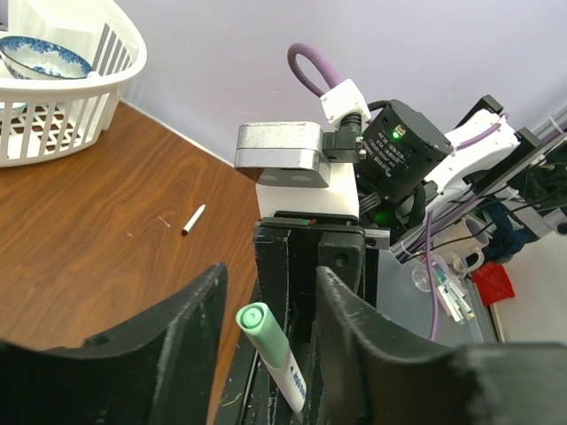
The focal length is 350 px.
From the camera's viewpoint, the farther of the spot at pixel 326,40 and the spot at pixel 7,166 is the spot at pixel 326,40.
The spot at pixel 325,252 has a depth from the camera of 17.9 cm.
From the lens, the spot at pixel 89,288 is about 42.3 cm away.
